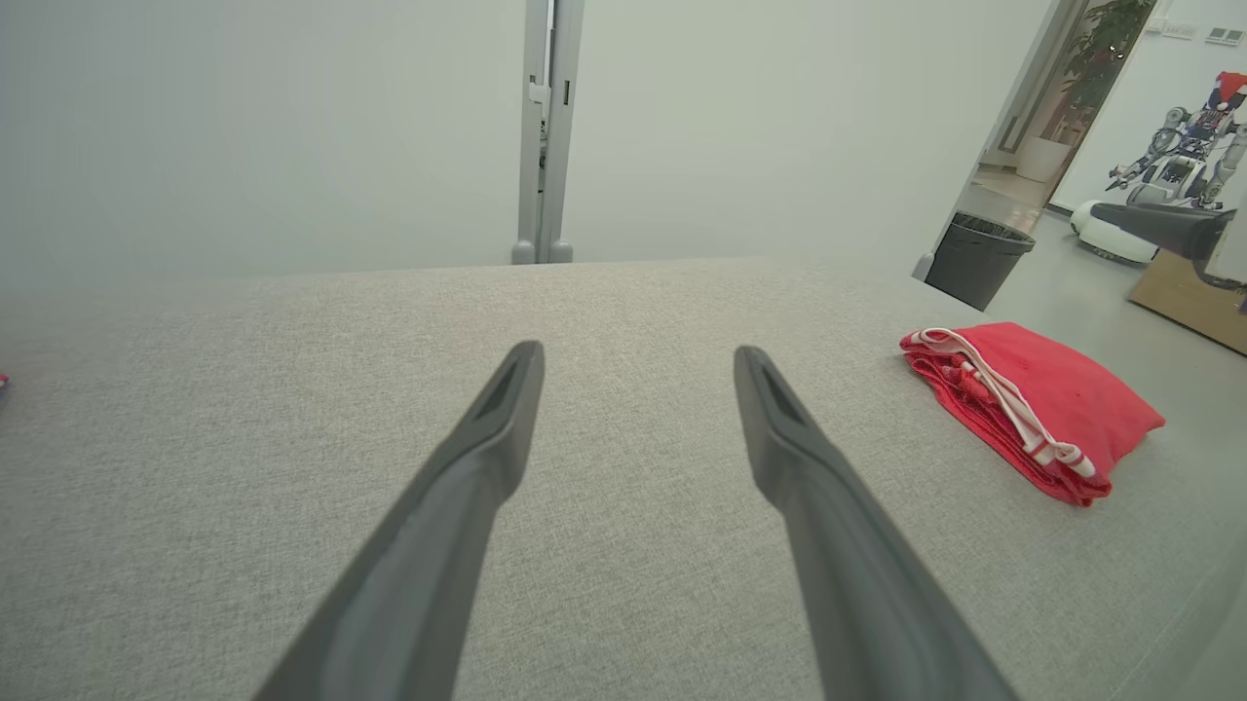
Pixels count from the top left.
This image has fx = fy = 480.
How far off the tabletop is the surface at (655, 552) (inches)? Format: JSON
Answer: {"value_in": 0.0}
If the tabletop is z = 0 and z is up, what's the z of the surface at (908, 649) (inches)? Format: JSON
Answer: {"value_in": 6.2}
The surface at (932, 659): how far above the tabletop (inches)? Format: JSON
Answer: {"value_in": 6.2}
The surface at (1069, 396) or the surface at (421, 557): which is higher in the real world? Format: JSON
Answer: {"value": "surface at (421, 557)"}
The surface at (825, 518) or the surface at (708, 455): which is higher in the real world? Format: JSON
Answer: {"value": "surface at (825, 518)"}
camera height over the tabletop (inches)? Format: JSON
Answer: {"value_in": 8.3}
